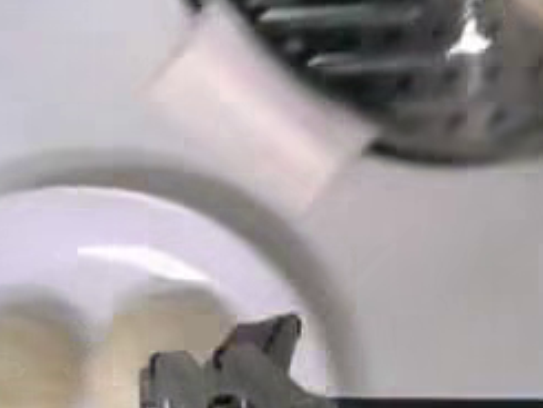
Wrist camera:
The distance from the camera to point [311, 384] is 47.4 cm.
Seen from the camera, of point [220, 80] and point [142, 76] the further one is point [142, 76].
The range from the camera to point [105, 41] is 47.6 cm.
The segment joining point [264, 313] and point [142, 76] has a length of 16.9 cm.
Taking depth into account, point [54, 315] and point [353, 373] are 18.6 cm apart.
Point [54, 315] is at a depth of 46.5 cm.
Along the camera's viewing axis, point [353, 373] is 47.9 cm out.
